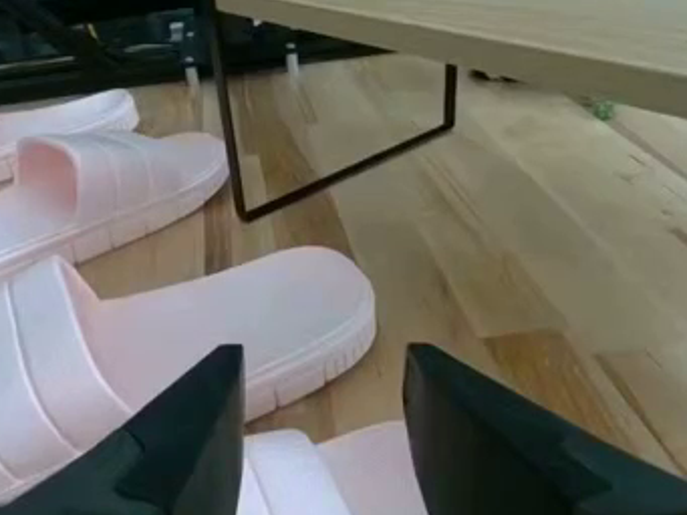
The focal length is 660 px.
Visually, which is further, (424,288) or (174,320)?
(424,288)

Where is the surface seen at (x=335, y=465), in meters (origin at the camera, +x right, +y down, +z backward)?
(-0.004, 0.081, -0.254)

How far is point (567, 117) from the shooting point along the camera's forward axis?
0.539 meters

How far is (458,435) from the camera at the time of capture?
8.4cm

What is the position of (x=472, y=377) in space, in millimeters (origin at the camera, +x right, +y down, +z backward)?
(18, 17, -94)

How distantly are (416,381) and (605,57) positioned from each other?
0.485 ft

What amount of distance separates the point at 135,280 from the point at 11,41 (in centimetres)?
55.5

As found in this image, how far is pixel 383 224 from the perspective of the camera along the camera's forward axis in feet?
1.363

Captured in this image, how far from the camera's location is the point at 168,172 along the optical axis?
419 millimetres

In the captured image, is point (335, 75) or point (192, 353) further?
point (335, 75)

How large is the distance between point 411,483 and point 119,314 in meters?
0.154

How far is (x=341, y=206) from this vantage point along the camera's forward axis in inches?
17.24

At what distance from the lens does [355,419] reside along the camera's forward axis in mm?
281

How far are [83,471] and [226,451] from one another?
0.024 metres

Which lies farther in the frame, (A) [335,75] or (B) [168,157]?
(A) [335,75]

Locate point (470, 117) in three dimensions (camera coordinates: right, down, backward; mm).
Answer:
(102, -115, -551)

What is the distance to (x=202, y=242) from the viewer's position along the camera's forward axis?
0.407 meters

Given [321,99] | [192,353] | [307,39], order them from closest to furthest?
[192,353] < [321,99] < [307,39]

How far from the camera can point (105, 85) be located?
684mm

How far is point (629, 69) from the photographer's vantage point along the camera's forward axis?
198 millimetres

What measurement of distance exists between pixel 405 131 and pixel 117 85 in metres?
0.337

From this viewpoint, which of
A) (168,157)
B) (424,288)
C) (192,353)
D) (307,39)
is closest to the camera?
(192,353)

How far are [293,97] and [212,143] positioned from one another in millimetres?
177
